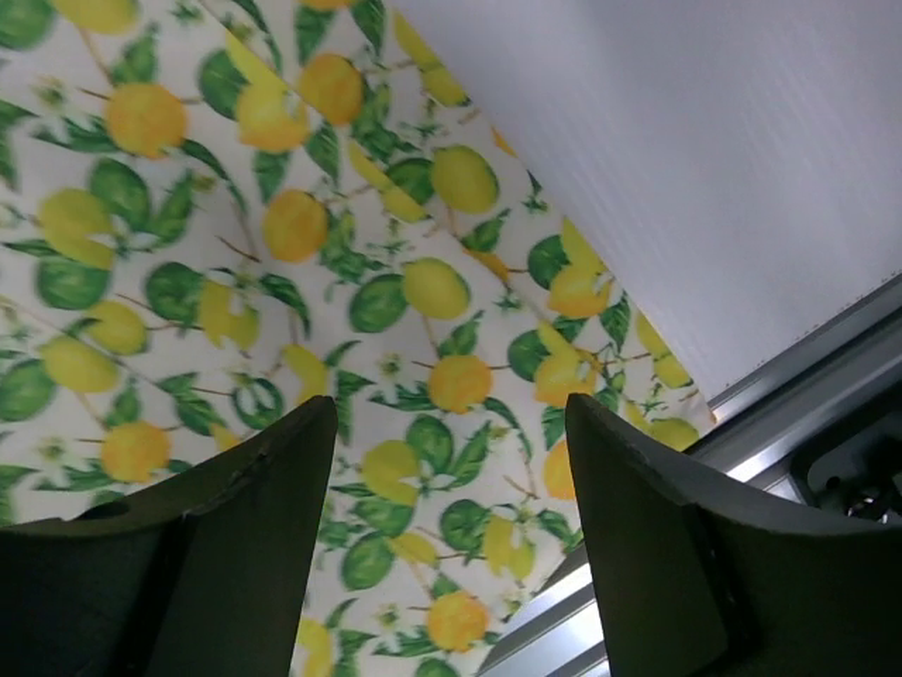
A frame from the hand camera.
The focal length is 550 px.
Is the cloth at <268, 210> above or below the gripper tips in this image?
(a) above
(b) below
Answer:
a
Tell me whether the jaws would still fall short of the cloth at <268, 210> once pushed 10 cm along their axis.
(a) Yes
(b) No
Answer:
b
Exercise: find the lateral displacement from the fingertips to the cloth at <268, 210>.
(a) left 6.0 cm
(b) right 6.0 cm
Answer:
a
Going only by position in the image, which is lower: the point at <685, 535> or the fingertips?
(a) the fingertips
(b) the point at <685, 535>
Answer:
b
